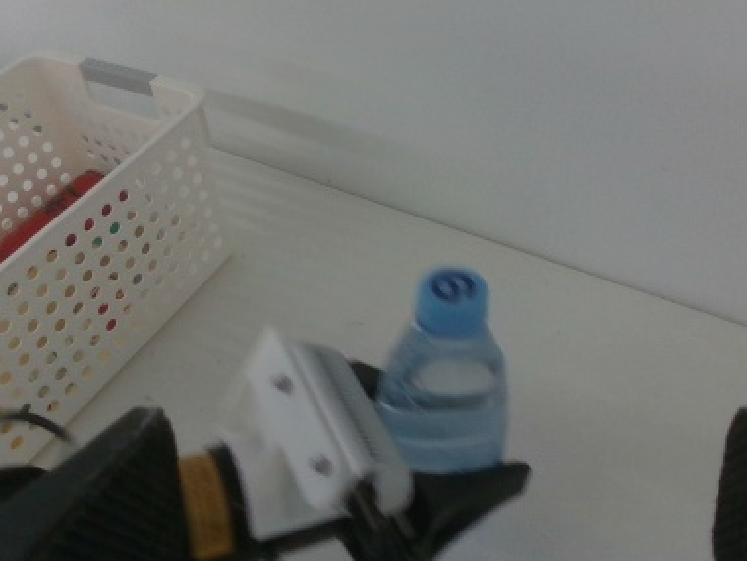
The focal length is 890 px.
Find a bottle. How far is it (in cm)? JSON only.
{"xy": [443, 384], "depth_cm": 40.7}
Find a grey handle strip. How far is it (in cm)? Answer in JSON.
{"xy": [101, 71], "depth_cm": 64.4}
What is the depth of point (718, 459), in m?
0.500
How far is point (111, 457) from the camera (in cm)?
9.9
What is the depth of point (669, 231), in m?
0.551
